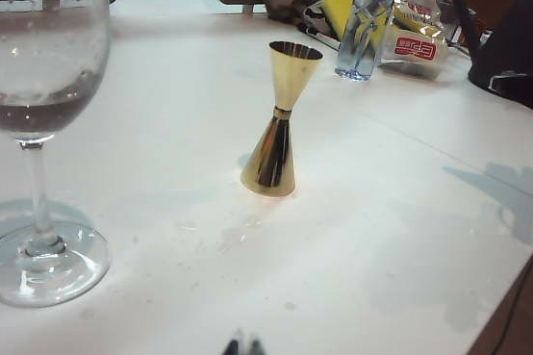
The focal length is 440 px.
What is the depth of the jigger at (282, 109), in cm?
36.9
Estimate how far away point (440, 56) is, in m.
0.772
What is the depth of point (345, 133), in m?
0.526
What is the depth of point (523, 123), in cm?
68.3
